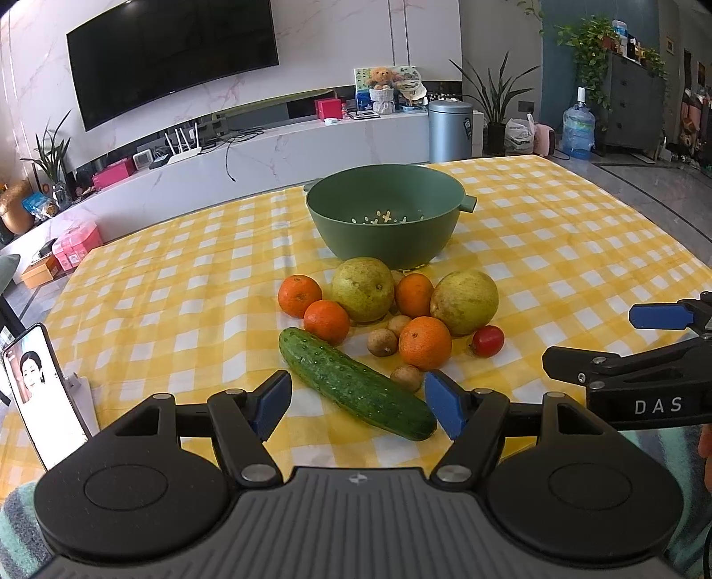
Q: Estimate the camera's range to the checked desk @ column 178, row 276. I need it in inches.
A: roughly 16.7 inches
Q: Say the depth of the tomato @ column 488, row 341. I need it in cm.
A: roughly 27.0 centimeters
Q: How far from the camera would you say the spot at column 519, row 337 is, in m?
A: roughly 0.290 meters
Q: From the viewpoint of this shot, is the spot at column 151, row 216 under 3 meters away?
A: yes
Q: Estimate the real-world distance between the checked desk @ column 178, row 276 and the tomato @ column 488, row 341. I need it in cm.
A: roughly 40.6 centimeters
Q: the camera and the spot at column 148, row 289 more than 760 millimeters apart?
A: no
